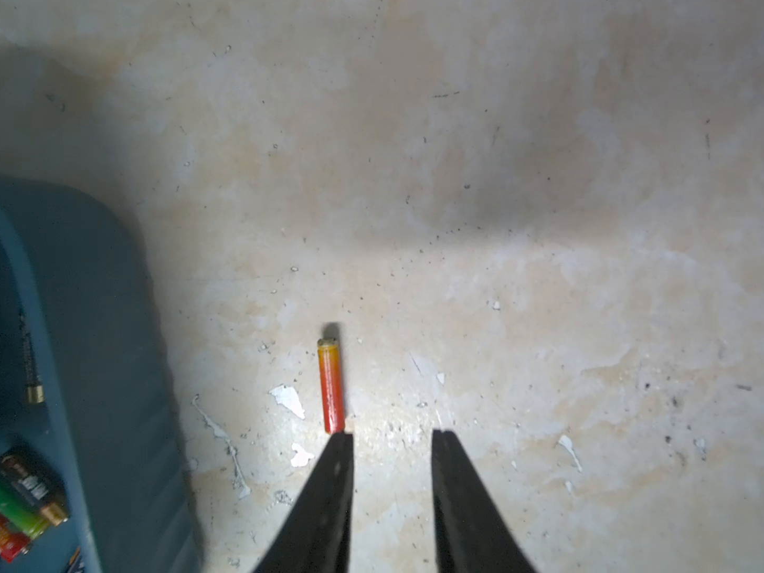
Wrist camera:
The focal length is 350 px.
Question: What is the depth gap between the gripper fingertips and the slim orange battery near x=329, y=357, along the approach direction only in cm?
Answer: 6.6 cm.

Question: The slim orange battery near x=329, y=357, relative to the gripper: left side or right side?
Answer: Left.

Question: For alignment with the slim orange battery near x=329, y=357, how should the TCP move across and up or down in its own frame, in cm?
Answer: 2.2 cm to the left, then 2.8 cm down.

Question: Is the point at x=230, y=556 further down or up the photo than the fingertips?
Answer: Down.

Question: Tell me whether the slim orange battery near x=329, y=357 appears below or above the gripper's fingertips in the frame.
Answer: Above.

